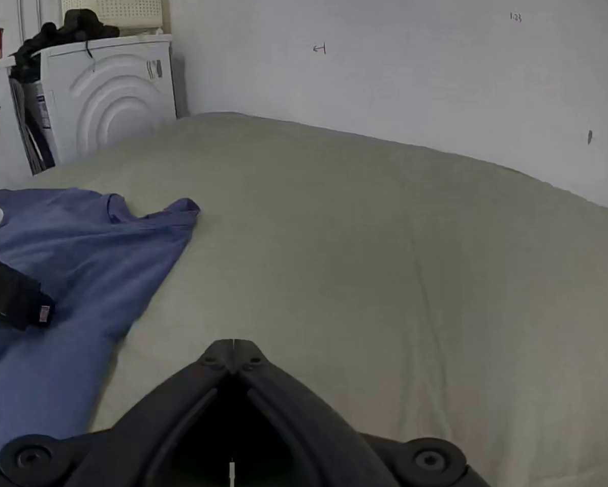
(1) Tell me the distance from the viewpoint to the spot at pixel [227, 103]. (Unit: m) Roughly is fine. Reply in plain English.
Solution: The distance between the lens and the spot at pixel [227, 103] is 1.08 m.
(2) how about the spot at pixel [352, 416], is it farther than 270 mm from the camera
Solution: No
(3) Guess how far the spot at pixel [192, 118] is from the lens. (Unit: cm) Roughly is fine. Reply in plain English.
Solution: The range from the camera to the spot at pixel [192, 118] is 91 cm.
